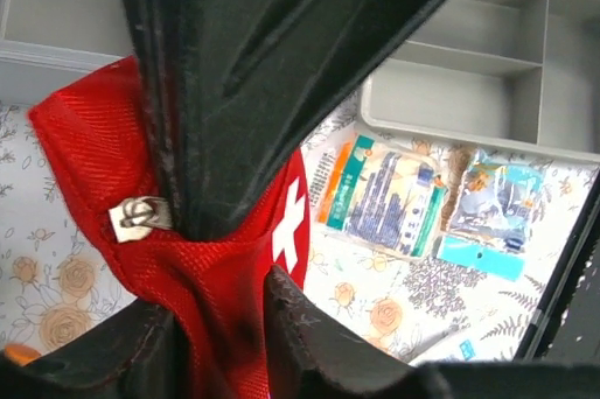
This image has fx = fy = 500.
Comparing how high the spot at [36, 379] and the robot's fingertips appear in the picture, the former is lower.
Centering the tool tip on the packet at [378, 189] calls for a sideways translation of 12.4 centimetres right.
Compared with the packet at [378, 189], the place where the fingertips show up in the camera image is lower.
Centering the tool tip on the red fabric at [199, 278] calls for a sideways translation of 0.5 centimetres left.
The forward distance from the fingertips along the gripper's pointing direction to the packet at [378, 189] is 20.0 centimetres.
